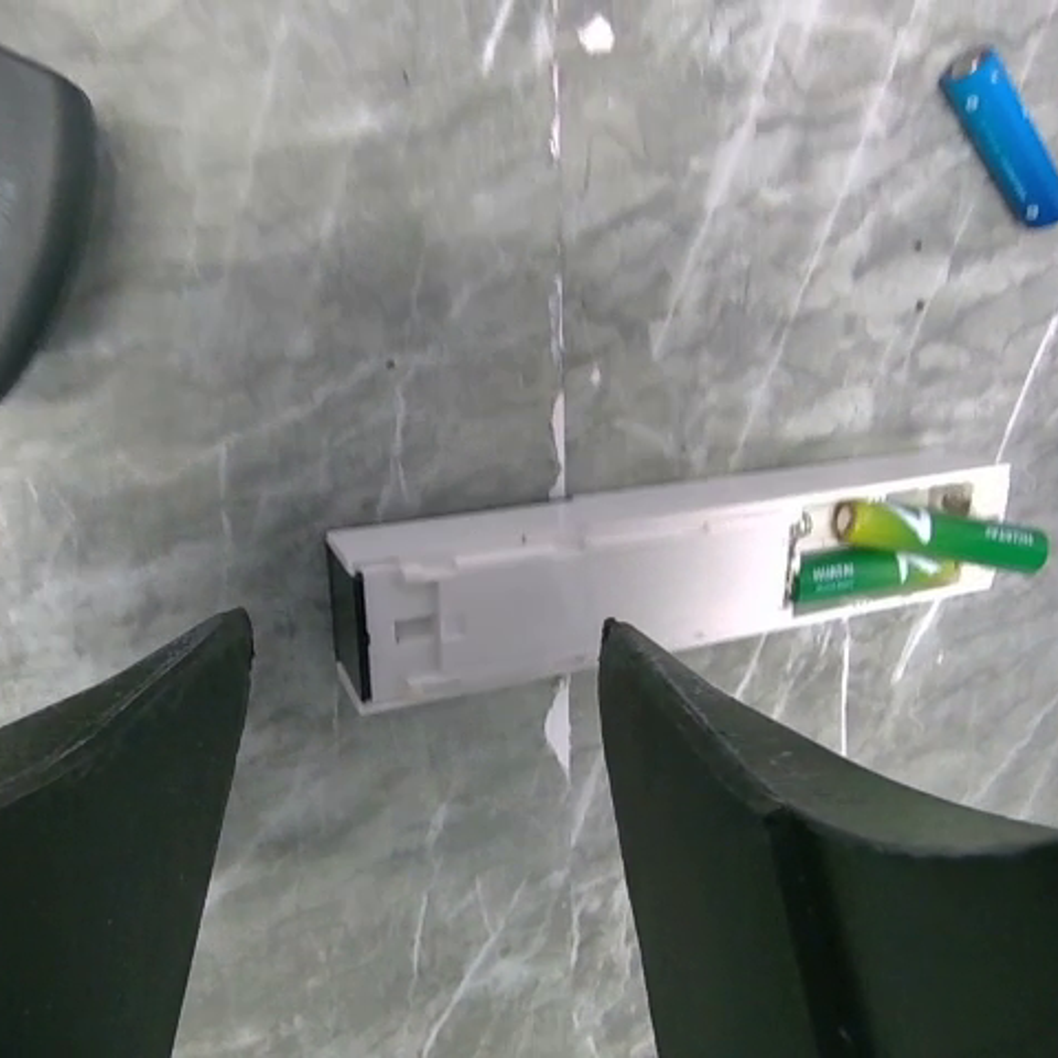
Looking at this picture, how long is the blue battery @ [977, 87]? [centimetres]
I'd put the blue battery @ [977, 87] at 4.2 cm.

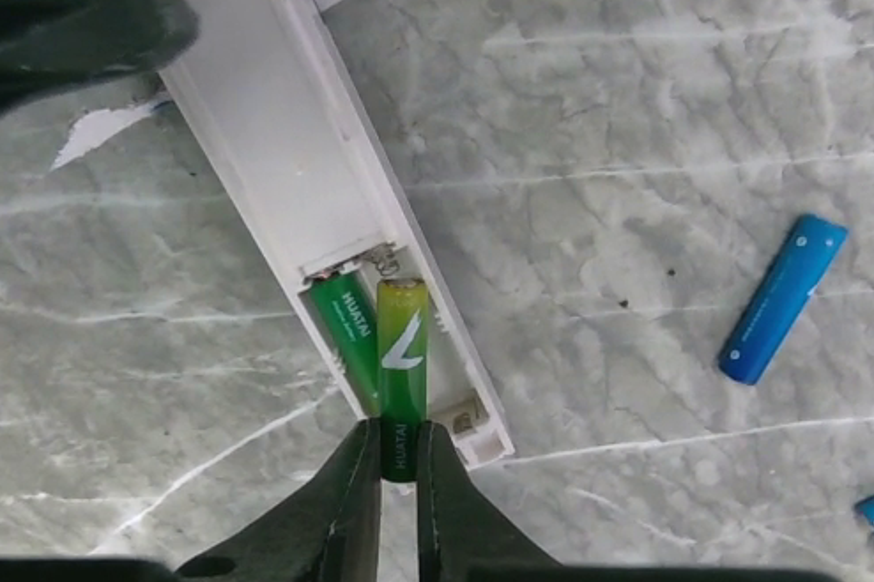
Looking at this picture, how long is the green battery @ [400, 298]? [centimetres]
I'd put the green battery @ [400, 298] at 4.2 cm.

